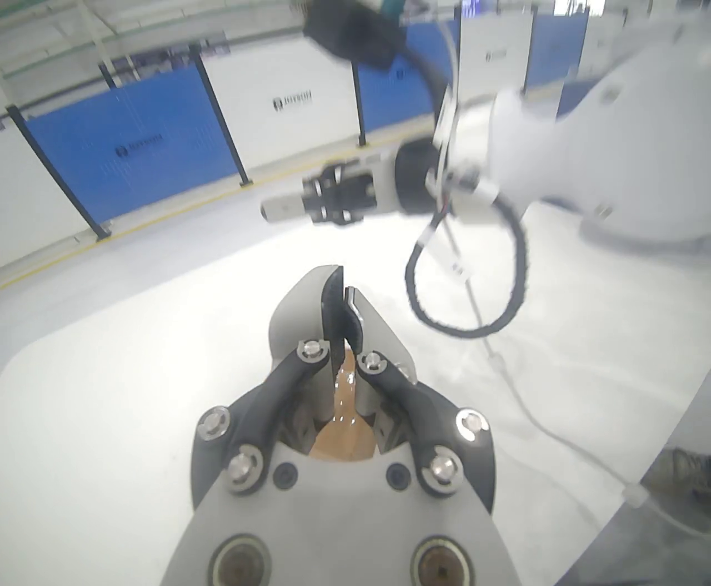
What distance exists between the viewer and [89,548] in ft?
0.68

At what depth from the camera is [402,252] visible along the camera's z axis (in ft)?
1.50

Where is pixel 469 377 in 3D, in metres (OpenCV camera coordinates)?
(0.131, 0.089, 0.277)

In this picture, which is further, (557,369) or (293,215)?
(557,369)

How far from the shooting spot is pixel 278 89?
2420mm

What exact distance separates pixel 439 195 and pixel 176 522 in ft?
1.10

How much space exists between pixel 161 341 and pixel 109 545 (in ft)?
0.81

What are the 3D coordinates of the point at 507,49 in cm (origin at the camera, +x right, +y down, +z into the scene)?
(202.6, -304.8, 306.8)

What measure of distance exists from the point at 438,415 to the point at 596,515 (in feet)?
0.77

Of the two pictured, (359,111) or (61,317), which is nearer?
(61,317)

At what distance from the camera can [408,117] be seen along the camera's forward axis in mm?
3144

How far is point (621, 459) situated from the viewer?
0.20 m

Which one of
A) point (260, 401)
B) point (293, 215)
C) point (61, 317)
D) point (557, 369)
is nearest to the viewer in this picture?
point (260, 401)

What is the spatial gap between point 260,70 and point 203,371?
2.91 m

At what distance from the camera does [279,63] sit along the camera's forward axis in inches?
90.39

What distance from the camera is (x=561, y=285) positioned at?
1.137 ft

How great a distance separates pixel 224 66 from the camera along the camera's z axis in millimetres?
2164

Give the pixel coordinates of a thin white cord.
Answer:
(552, 435)
